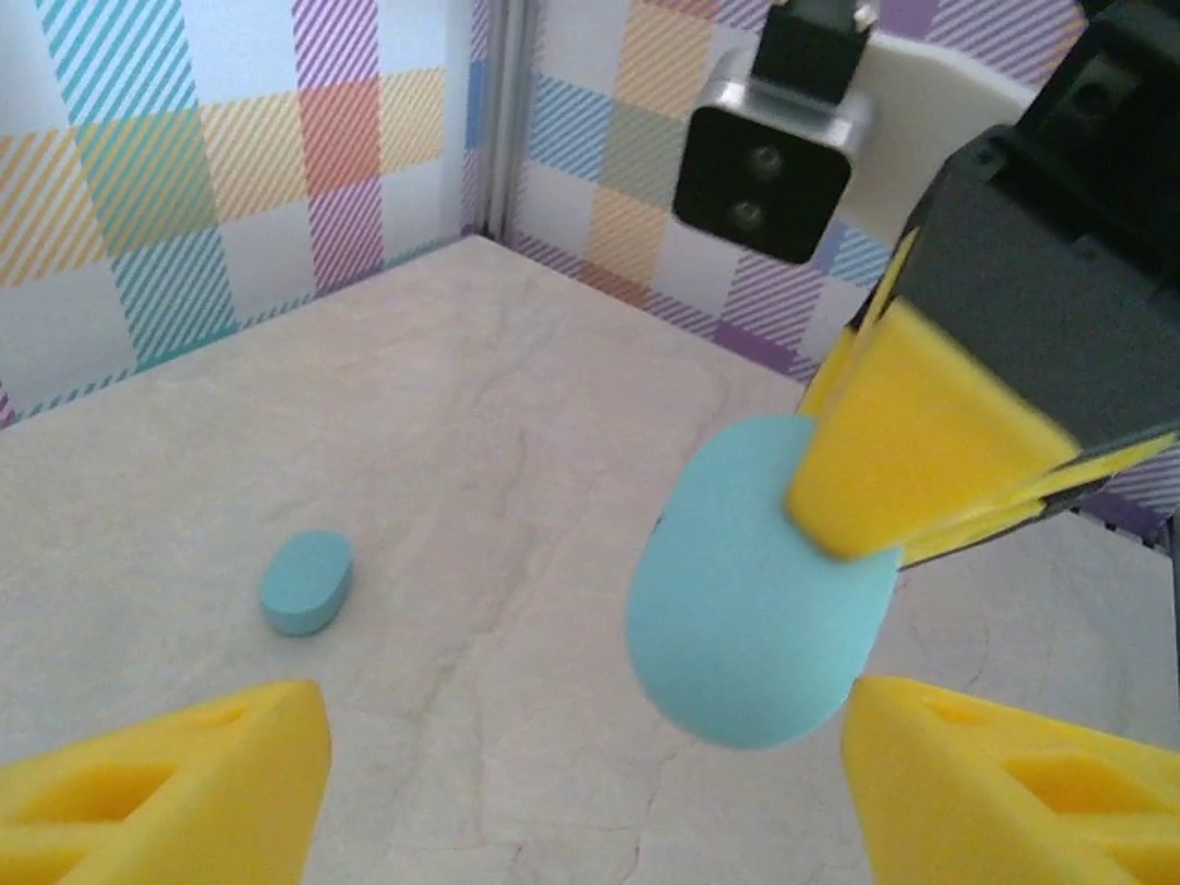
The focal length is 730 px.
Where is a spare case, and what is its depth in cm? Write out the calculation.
Location: (306, 581)
Edges: (284, 635), (328, 532)
Apparent size = √((328 − 284)² + (635 − 532)²) = 112 px
True size ≈ 6.0 cm
Distance = focal length × true size / apparent size = 730 × 6.0 / 112 = 39.1 cm
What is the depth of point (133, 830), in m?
0.058
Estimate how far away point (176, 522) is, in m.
0.430
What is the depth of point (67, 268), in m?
0.478
